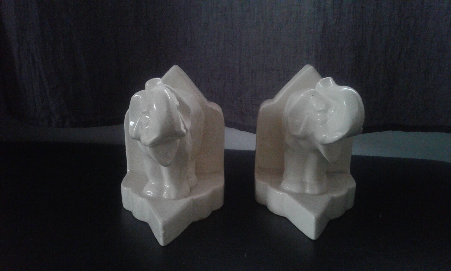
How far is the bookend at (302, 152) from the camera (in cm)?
40.4
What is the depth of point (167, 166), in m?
0.333
